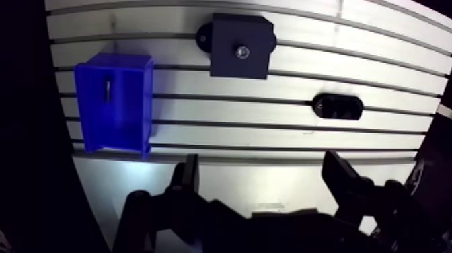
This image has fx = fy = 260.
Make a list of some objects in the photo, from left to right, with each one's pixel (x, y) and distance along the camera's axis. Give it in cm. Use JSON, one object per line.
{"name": "blue plastic bin", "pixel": [114, 91], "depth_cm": 40.7}
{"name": "black oval holder", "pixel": [238, 46], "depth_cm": 30.3}
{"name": "small metal bolt", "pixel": [241, 52], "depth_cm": 30.5}
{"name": "black oval holder", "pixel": [325, 105], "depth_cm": 41.5}

